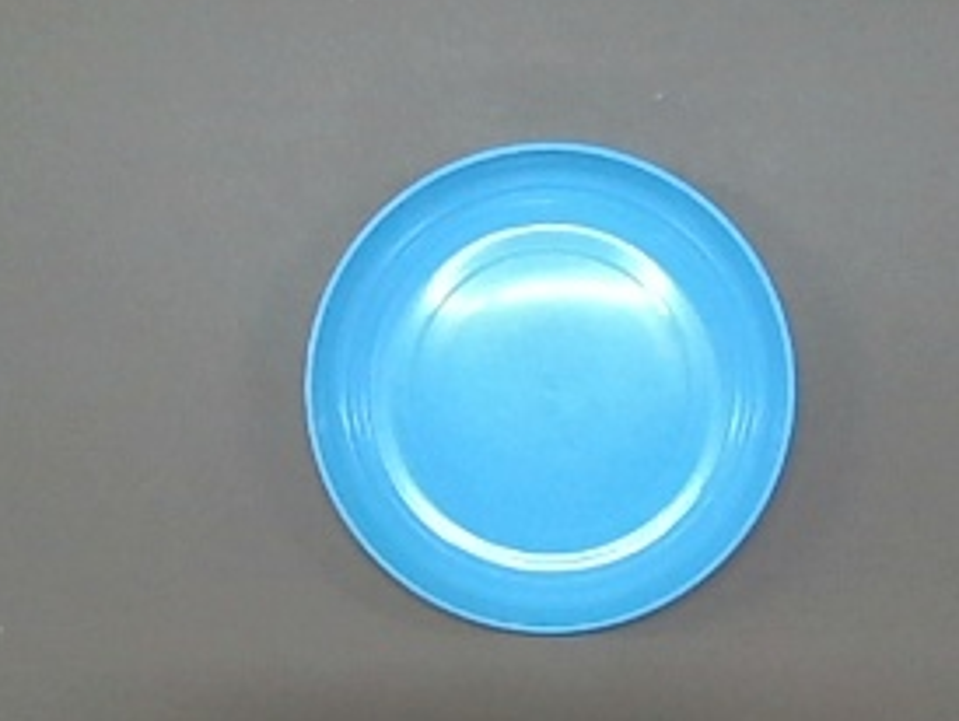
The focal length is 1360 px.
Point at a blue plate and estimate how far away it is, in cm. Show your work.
Position in the image: (547, 376)
Opposite edges: (306, 388), (792, 388)
Size in the image = 792 - 306 = 486 px
Actual size ~ 19.7 cm
Distance = focal length * actual size / size in the image = 1360 * 19.7 / 486 = 55.1 cm
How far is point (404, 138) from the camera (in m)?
0.567
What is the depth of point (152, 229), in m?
0.573
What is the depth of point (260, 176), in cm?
57.0
